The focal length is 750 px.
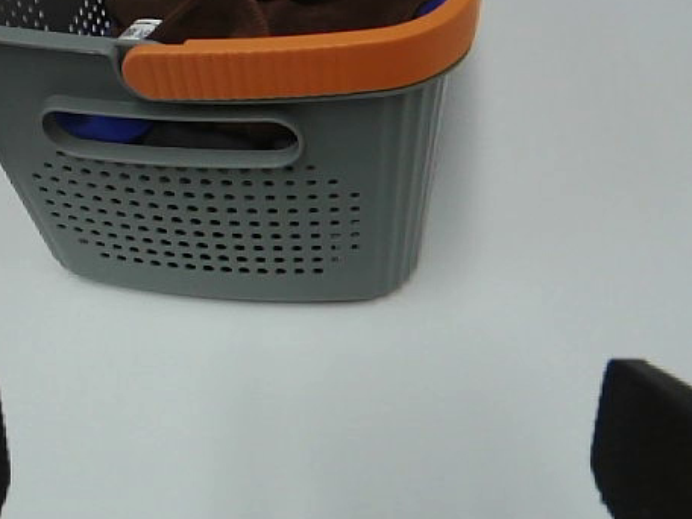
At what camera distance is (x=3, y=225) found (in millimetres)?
483

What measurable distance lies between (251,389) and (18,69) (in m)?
0.200

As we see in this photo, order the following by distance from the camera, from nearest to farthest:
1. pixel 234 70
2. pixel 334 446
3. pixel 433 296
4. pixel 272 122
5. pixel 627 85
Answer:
pixel 234 70, pixel 272 122, pixel 334 446, pixel 433 296, pixel 627 85

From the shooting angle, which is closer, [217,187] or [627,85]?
[217,187]

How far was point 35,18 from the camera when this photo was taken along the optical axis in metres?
0.441

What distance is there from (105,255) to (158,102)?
0.462ft

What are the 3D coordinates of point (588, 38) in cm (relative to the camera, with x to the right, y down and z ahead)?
(19.1, -17.5, 60.3)

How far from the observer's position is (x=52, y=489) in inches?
14.62

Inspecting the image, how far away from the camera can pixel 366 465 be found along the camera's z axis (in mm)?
379

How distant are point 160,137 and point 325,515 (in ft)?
0.659

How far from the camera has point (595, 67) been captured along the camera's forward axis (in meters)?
0.579

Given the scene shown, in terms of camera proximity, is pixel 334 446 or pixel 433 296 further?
pixel 433 296

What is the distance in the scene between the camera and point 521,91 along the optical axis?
56.3 cm

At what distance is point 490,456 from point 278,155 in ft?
0.596

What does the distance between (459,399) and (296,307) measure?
106 millimetres

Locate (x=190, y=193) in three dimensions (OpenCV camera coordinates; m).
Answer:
(-0.077, -0.033, 0.367)

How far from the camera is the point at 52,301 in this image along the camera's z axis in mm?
443

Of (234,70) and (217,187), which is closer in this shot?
(234,70)

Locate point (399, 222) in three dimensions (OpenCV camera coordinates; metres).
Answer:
(0.028, -0.019, 0.386)

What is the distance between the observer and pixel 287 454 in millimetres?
383

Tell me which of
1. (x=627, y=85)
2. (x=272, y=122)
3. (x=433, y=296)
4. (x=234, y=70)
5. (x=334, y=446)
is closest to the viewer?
(x=234, y=70)

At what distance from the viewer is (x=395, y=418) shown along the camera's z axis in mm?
395

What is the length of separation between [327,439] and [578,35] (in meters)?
0.399
